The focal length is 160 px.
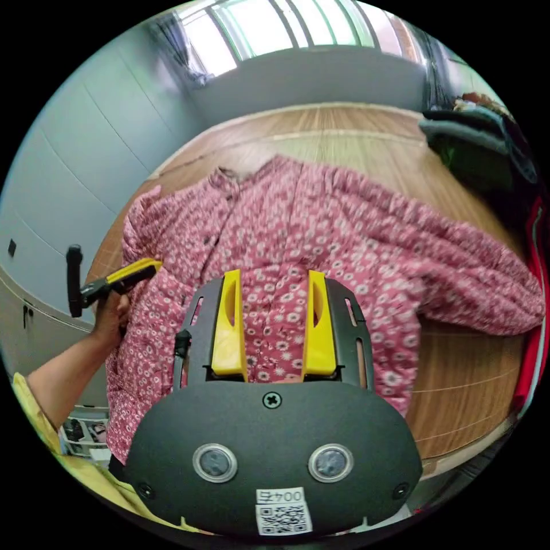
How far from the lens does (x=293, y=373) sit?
0.128 m

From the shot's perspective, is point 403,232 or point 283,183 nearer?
point 403,232

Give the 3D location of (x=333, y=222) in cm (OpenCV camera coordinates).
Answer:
(7.0, -7.4, 18.6)

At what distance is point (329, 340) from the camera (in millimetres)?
69

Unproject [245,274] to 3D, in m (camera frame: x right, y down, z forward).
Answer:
(-0.038, -0.009, 0.189)

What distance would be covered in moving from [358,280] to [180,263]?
249 mm

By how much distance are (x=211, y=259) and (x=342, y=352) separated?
20.5 cm

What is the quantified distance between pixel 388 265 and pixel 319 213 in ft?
0.354

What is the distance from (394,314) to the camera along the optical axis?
105 mm

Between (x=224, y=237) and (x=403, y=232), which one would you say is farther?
(x=224, y=237)

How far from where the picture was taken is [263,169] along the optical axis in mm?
283

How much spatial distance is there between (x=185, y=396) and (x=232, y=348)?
0.094 feet

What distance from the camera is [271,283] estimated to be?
0.175 meters

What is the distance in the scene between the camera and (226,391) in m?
0.046

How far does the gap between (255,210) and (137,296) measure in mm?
263

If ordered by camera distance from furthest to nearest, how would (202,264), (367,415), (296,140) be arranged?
1. (296,140)
2. (202,264)
3. (367,415)

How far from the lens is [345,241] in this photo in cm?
16.9

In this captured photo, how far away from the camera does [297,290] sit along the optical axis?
163 mm

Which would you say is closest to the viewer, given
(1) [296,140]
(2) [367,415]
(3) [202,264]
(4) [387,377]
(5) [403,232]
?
(2) [367,415]

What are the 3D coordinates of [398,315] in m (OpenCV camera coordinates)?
(0.094, 0.026, 0.103)

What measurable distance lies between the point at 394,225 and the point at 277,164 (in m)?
0.249

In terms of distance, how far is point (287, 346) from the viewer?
140mm

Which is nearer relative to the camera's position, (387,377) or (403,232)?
(387,377)
